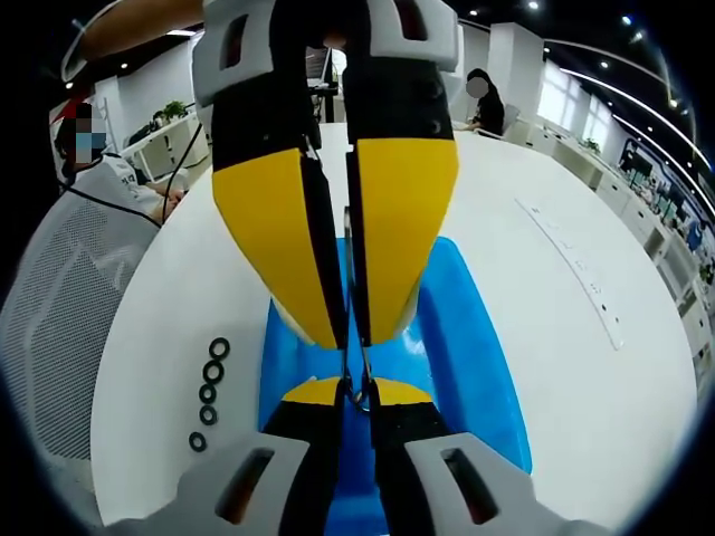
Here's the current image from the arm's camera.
Is the camera more than 90 millimetres away from point (516,268)? Reply YES or NO.
YES
From the camera, how far is point (365,462)? A rough figure will do.
105 millimetres
Is point (427,276) less than 300 millimetres out from the lens? Reply YES or NO.
YES
distance from camera to point (197,162)? A rough figure will do.
2467 millimetres
